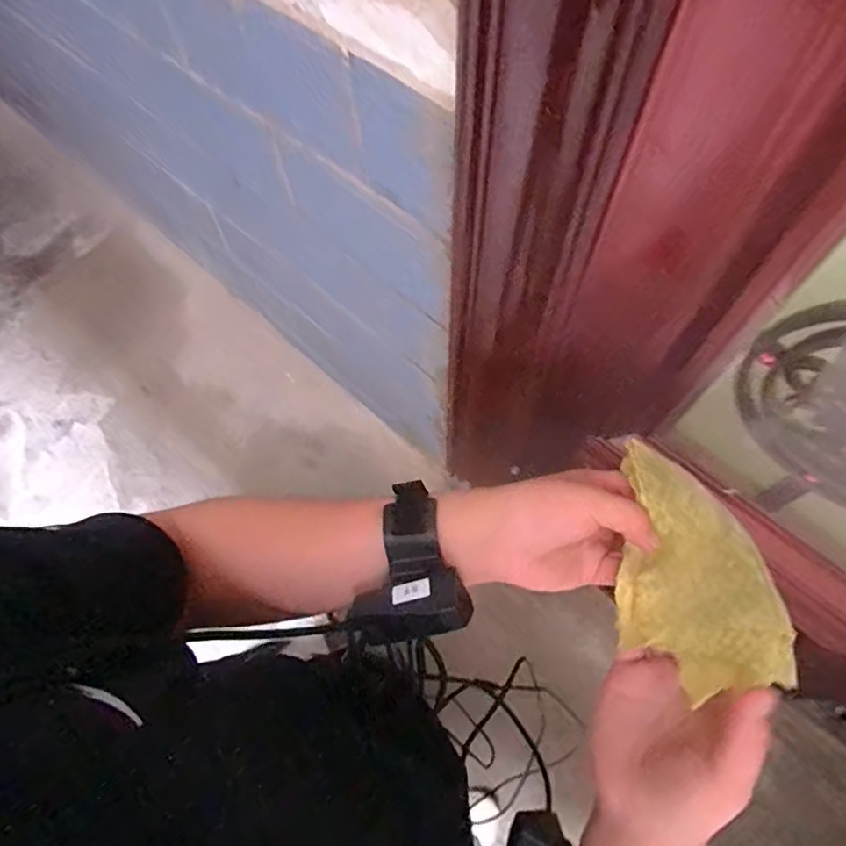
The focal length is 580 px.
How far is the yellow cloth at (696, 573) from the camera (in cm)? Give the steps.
Edge pixels: (692, 475), (692, 709)
Actual size ≈ 14.9 cm
Apparent size = 709 - 475 = 234 px
Distance = focal length · actual size / apparent size = 580 · 14.9 / 234 = 36.9 cm
